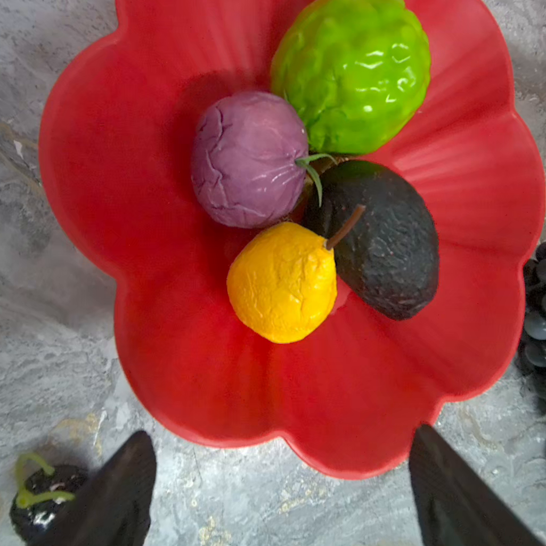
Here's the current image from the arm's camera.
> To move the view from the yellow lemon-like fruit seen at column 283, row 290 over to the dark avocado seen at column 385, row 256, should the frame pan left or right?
Right.
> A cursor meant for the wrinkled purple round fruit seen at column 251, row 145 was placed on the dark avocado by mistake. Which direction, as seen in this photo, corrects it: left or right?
Left.
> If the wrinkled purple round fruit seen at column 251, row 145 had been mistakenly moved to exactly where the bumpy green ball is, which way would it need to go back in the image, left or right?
Left.
